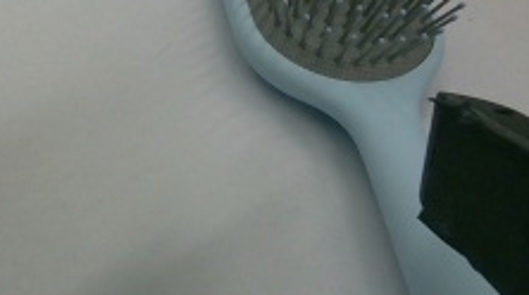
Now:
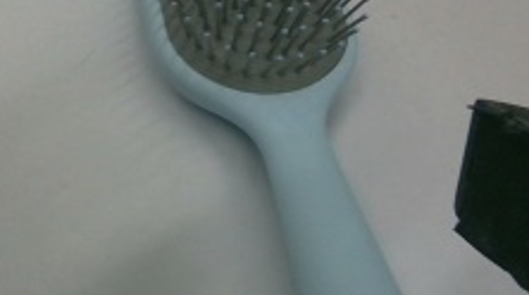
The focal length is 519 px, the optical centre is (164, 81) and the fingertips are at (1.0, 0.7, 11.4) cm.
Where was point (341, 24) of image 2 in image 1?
[439, 12]
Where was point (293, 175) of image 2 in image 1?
[390, 163]
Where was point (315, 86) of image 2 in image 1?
[409, 76]
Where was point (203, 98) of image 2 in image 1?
[293, 85]
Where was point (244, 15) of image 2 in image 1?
out of view
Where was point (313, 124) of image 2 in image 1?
[408, 114]
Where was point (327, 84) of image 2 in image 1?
[420, 74]
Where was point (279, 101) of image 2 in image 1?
[373, 89]
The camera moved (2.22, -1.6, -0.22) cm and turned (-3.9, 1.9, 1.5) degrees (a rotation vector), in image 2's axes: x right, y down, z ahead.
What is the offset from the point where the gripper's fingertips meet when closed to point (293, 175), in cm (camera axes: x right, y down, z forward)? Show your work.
Same point in image 1: (390, 163)
Lens distortion: small
Without the rotation = (390, 163) rotated by (3.9, -1.9, -1.5) degrees = (370, 121)
Shift in x = 370 − 293 = 77 px
Pixels from centre = 370 − 164 = 206 px
Depth = (focal length × move right − pixels from centre × move ahead) / shift = (519 × 2.22 − 206 × (-0.22)) / 77 = (1152.18 − (-45.32)) / 77 = 1197.5 / 77 = 15.6 cm
Right of the camera = (x − centre x) × depth / focal length = (293 − 164) × 15.6 / 519 = 3.9 cm
Down from the camera = (y − centre y) × depth / focal length = (175 − 81) × 15.6 / 519 = 2.8 cm
From the fingertips = (right, down, depth) − fingertips = (3.9, 2.8, 15.6) − (1.0, 0.7, 11.4) = (2.9, 2.1, 4.2) cm
Would the fingertips close on that exact spot? no
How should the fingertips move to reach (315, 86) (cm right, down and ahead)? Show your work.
Same point in image 1: (409, 76)
Lens distortion: small
Without the rotation = (409, 76) rotated by (3.9, -1.9, -1.5) degrees = (388, 35)
Shift in x = 388 − 315 = 73 px
Pixels from centre = 388 − 164 = 224 px
Depth = (focal length × move right − pixels from centre × move ahead) / shift = (519 × 2.22 − 224 × (-0.22)) / 73 = (1152.18 − (-49.28)) / 73 = 1201.46 / 73 = 16.5 cm
Right of the camera = (x − centre x) × depth / focal length = (315 − 164) × 16.5 / 519 = 4.8 cm
Down from the camera = (y − centre y) × depth / focal length = (86 − 81) × 16.5 / 519 = 0.2 cm
From the fingertips = (right, down, depth) − fingertips = (4.8, 0.2, 16.5) − (1.0, 0.7, 11.4) = (3.8, -0.5, 5.1) cm
Would the fingertips close on that exact spot? no
